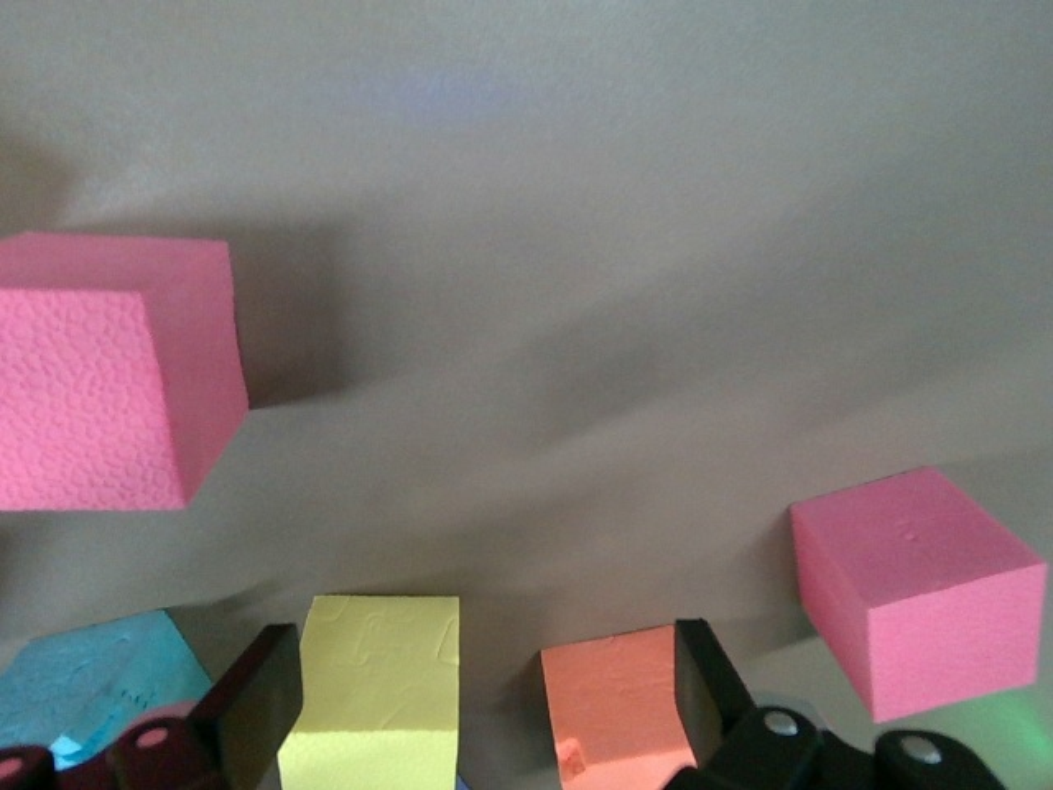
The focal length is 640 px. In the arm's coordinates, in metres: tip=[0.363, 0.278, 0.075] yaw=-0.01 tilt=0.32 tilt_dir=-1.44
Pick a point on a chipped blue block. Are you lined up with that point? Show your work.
Chipped blue block: at (74, 687)
Spot straight below the gripper: (487, 462)
Gap right in the picture ≈ -0.152 m
Gap up in the picture ≈ -0.067 m
Picture right, in the arm's axes = (cos(yaw), sin(yaw)) = (cos(-0.01), sin(-0.01)) = (1.000, -0.010)
Picture up, in the arm's axes = (-sin(yaw), cos(yaw)) = (0.010, 1.000)
Move = gap right × picture right + gap up × picture up = -0.152 × (1.000, -0.010) + (-0.067) × (0.010, 1.000) = (-0.153, -0.065) m
Target = tip + move = (0.363, 0.278) + (-0.153, -0.065) = (0.210, 0.213) m
Distance to move = √((-0.153)² + (-0.065)²) = 0.166 m
Lined up (within 0.02 m)? 0.166 ≥ 0.02, so no
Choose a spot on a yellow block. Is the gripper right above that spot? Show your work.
Yellow block: at (379, 657)
Spot straight below the gripper: (487, 462)
Gap right in the picture ≈ -0.043 m
Gap up in the picture ≈ -0.064 m
Picture right, in the arm's axes = (cos(yaw), sin(yaw)) = (cos(-0.01), sin(-0.01)) = (1.000, -0.010)
Picture up, in the arm's axes = (-sin(yaw), cos(yaw)) = (0.010, 1.000)
Move = gap right × picture right + gap up × picture up = -0.043 × (1.000, -0.010) + (-0.064) × (0.010, 1.000) = (-0.044, -0.064) m
Target = tip + move = (0.363, 0.278) + (-0.044, -0.064) = (0.319, 0.214) m
Distance to move = √((-0.044)² + (-0.064)²) = 0.078 m
Lined up (within 0.02 m)? 0.078 ≥ 0.02, so no
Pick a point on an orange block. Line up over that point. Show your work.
Orange block: at (619, 736)
Spot straight below the gripper: (487, 462)
Gap right in the picture ≈ 0.046 m
Gap up in the picture ≈ -0.096 m
Picture right, in the arm's axes = (cos(yaw), sin(yaw)) = (cos(-0.01), sin(-0.01)) = (1.000, -0.010)
Picture up, in the arm's axes = (-sin(yaw), cos(yaw)) = (0.010, 1.000)
Move = gap right × picture right + gap up × picture up = 0.046 × (1.000, -0.010) + (-0.096) × (0.010, 1.000) = (0.045, -0.096) m
Target = tip + move = (0.363, 0.278) + (0.045, -0.096) = (0.408, 0.182) m
Distance to move = √(0.045² + (-0.096)²) = 0.106 m
Already lined up (within 0.02 m)? 0.106 ≥ 0.02, so no
